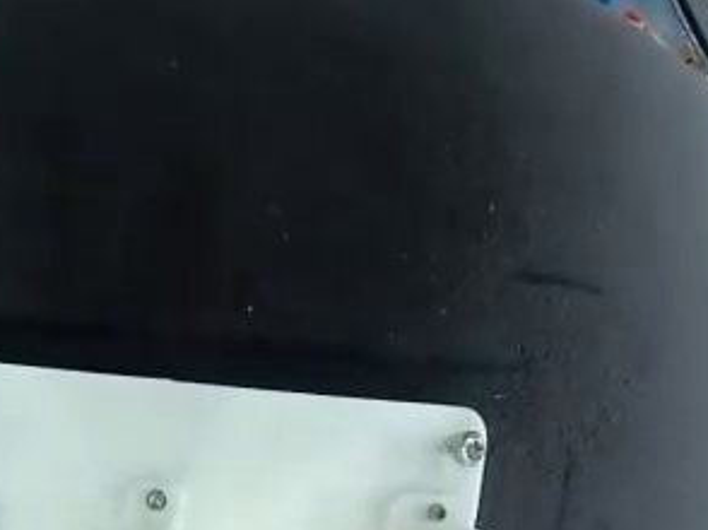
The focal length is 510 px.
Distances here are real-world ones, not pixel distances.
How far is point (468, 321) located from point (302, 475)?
7.2cm

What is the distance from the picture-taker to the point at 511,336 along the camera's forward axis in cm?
16.6

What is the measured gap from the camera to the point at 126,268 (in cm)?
12.9

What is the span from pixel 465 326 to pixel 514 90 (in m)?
0.10

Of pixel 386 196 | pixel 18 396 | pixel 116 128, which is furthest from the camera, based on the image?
pixel 386 196

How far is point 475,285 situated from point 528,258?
0.03m

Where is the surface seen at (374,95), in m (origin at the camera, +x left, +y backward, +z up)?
(-0.010, -0.170, 0.058)

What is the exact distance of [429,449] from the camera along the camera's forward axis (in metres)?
0.14

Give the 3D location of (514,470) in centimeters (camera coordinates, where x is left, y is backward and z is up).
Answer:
(-5.8, -15.6, -6.3)

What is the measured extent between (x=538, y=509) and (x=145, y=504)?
0.13 metres

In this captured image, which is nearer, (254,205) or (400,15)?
(254,205)

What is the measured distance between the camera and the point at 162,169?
0.456 ft

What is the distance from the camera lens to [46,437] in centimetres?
10.4

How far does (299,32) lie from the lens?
16.8cm

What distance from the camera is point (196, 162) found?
143 mm

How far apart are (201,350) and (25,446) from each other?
5.4cm

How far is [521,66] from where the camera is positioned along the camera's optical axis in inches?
7.96

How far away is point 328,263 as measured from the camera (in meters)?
0.15

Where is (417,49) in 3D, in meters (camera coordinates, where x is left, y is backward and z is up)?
(-0.030, -0.184, 0.082)

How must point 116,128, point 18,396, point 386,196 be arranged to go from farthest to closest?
point 386,196
point 116,128
point 18,396

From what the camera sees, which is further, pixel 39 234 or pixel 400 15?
pixel 400 15

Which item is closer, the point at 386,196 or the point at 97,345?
the point at 97,345
